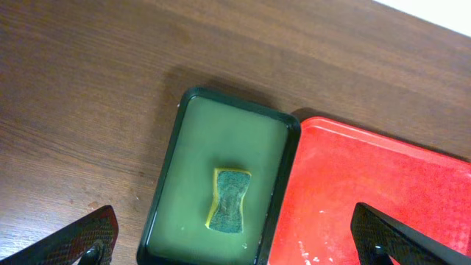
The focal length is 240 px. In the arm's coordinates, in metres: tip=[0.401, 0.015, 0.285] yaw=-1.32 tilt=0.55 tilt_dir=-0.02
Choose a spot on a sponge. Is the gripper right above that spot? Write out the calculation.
Sponge: at (224, 221)
Going straight down, the gripper lands at: (206, 167)
Error right in the picture ≈ 0.028 m
Error up in the picture ≈ -0.079 m
Picture right, in the arm's axes = (cos(yaw), sin(yaw)) = (cos(-1.32), sin(-1.32)) = (0.248, -0.969)
Picture up, in the arm's axes = (-sin(yaw), cos(yaw)) = (0.969, 0.248)
Move = error right × picture right + error up × picture up = 0.028 × (0.248, -0.969) + (-0.079) × (0.969, 0.248) = (-0.070, -0.047) m
Target = tip + move = (0.401, 0.015) + (-0.070, -0.047) = (0.331, -0.032) m
Distance to move = √((-0.070)² + (-0.047)²) = 0.084 m
Lined up (within 0.02 m)? 0.084 ≥ 0.02, so no
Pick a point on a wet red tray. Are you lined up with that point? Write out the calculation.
Wet red tray: at (355, 166)
Going straight down, the gripper lands at: (206, 167)
Error right in the picture ≈ 0.267 m
Error up in the picture ≈ -0.001 m
Picture right, in the arm's axes = (cos(yaw), sin(yaw)) = (cos(-1.32), sin(-1.32)) = (0.248, -0.969)
Picture up, in the arm's axes = (-sin(yaw), cos(yaw)) = (0.969, 0.248)
Move = error right × picture right + error up × picture up = 0.267 × (0.248, -0.969) + (-0.001) × (0.969, 0.248) = (0.065, -0.259) m
Target = tip + move = (0.401, 0.015) + (0.065, -0.259) = (0.466, -0.244) m
Distance to move = √(0.065² + (-0.259)²) = 0.267 m
Lined up (within 0.02 m)? 0.267 ≥ 0.02, so no
